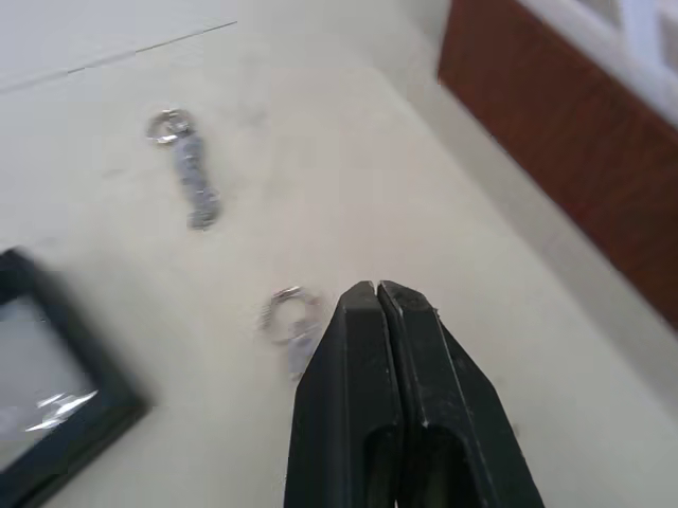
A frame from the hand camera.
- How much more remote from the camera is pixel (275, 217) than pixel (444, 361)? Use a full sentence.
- From the viewpoint, pixel (275, 217) is farther than pixel (444, 361) by approximately 10.0 cm.
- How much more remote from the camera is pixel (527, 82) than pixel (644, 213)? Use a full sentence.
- From the viewpoint, pixel (527, 82) is farther than pixel (644, 213) by approximately 2.3 cm.
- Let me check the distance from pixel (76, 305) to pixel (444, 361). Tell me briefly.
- The estimated distance from pixel (444, 361) to pixel (76, 305) is 13.5 cm.
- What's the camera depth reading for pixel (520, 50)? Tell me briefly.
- The range from the camera to pixel (520, 50) is 15.5 cm.
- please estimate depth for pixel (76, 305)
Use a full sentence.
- The distance between the camera and pixel (76, 305) comes out to 14.6 cm.
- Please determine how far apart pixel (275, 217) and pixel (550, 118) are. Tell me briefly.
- The distance separating pixel (275, 217) and pixel (550, 118) is roughly 11.1 cm.
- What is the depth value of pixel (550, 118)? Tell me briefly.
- The camera sees pixel (550, 118) at a depth of 15.5 cm.
